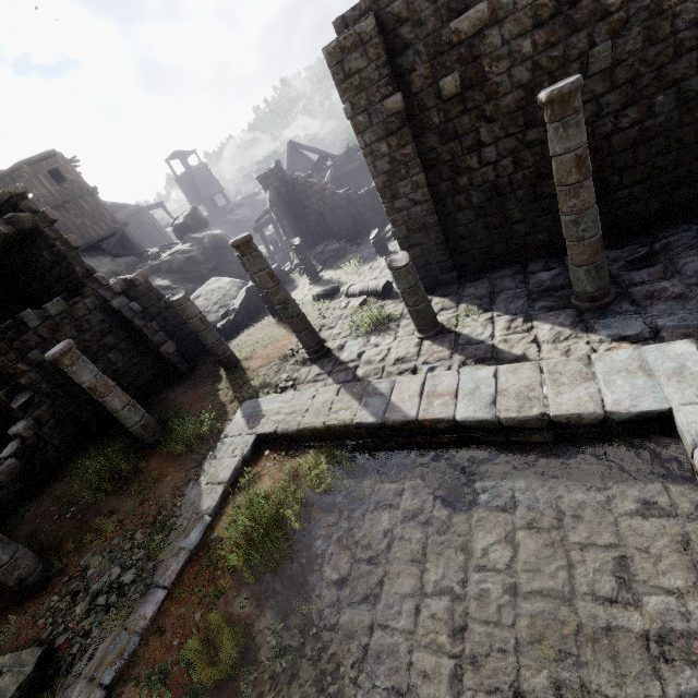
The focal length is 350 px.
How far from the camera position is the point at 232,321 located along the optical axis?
1588cm

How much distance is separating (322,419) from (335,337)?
4.21 metres

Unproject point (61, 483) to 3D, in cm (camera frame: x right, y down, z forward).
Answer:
(-733, 344, 891)

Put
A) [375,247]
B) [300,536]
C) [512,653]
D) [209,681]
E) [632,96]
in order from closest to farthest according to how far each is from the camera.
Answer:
[512,653]
[209,681]
[300,536]
[632,96]
[375,247]

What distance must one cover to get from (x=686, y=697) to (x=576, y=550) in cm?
132

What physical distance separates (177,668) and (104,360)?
904 centimetres

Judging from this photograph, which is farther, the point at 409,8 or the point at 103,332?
the point at 103,332

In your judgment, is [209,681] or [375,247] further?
[375,247]

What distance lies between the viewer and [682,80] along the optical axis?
678 cm

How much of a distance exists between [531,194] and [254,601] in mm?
10343

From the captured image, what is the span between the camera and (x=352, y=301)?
42.6 ft

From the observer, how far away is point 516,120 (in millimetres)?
7891

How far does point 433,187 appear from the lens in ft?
30.4

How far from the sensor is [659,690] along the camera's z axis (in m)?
3.07

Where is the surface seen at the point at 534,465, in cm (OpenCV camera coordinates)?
(277, 173, 520)

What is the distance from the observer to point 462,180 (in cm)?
894

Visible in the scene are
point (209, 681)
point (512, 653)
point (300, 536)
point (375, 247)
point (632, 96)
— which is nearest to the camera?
point (512, 653)

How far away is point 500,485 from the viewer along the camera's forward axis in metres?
5.18

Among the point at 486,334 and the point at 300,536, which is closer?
the point at 300,536

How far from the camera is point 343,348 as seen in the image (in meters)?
10.3

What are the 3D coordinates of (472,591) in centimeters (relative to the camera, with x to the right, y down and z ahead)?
(152, 298, 429)

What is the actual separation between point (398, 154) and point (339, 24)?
2907 millimetres

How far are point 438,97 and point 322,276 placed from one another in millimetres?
10597
